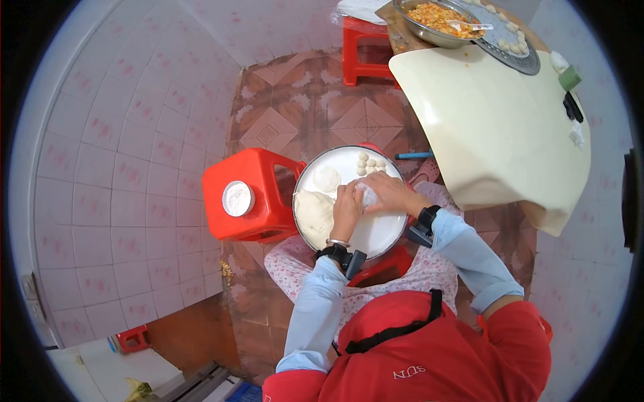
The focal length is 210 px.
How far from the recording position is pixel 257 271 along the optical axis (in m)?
1.170

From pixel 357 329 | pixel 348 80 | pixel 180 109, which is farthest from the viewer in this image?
pixel 348 80

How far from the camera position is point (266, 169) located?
2.300ft

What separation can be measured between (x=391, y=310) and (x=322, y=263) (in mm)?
185

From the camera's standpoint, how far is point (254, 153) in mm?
683

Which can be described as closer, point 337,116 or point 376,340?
point 376,340

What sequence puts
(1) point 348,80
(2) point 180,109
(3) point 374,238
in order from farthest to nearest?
(1) point 348,80 > (2) point 180,109 > (3) point 374,238

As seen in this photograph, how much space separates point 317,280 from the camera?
0.373m

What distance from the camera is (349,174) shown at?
596 mm

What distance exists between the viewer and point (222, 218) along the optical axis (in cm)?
68.4

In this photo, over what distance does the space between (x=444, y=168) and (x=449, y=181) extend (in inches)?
1.20

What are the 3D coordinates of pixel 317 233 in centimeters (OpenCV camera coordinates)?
(-1.8, 8.5, 55.2)

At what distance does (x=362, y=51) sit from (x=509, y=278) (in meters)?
1.507

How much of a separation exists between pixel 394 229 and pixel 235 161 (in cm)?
58.2

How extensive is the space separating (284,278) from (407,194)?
1.389 feet

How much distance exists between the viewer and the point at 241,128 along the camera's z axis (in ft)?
4.107

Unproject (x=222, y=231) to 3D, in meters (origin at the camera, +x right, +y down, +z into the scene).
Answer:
(-0.371, 0.110, 0.680)

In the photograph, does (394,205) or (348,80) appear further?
(348,80)

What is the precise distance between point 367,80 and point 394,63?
0.877 m

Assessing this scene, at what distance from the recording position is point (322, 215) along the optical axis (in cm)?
55.3

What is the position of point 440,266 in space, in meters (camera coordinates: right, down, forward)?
(0.316, 0.178, 0.479)

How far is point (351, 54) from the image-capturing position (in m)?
0.934

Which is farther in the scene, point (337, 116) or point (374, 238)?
point (337, 116)
